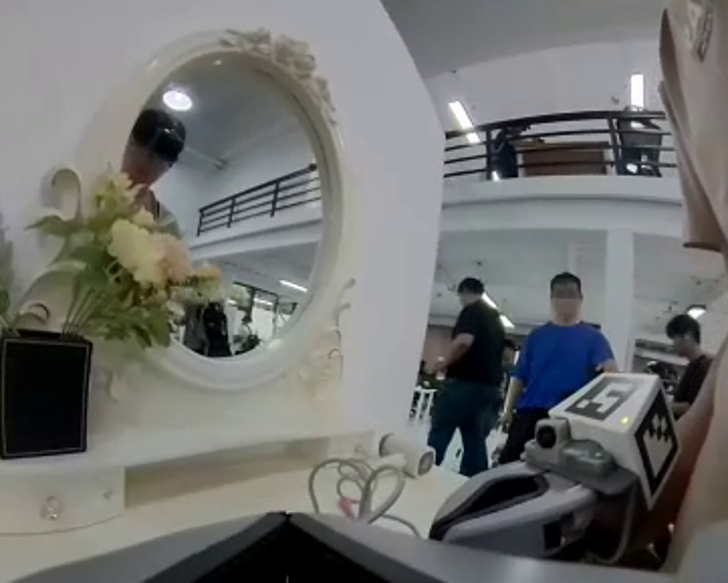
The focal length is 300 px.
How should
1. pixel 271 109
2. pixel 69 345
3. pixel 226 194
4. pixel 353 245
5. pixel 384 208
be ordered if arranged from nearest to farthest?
pixel 69 345, pixel 226 194, pixel 271 109, pixel 353 245, pixel 384 208

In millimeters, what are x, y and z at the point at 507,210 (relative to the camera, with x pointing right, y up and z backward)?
(1624, 942, -3527)

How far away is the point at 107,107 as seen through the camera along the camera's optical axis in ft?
1.01

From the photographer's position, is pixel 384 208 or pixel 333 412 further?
pixel 384 208

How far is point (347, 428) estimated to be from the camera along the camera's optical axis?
0.57 m

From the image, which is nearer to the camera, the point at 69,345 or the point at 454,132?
the point at 69,345

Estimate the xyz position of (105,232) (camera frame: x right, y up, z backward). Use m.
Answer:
(-0.263, 0.078, -0.253)

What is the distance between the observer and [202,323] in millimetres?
469

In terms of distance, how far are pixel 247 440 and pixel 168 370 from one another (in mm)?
162

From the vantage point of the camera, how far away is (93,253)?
0.24 m

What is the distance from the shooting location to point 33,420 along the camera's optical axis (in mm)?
154

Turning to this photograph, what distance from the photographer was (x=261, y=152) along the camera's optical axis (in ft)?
1.99

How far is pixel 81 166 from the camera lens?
11.08 inches

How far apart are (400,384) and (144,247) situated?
37.47 inches

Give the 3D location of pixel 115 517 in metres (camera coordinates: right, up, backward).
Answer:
(-0.280, -0.254, -0.208)

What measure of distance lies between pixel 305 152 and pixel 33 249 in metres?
0.60

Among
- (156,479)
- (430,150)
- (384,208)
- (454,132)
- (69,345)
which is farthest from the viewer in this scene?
(454,132)

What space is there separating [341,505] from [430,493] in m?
0.23

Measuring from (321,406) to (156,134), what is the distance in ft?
2.11

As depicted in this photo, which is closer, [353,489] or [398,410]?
[353,489]

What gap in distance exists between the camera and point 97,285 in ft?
0.78

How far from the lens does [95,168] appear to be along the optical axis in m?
0.29

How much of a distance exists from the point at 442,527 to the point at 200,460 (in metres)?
0.44
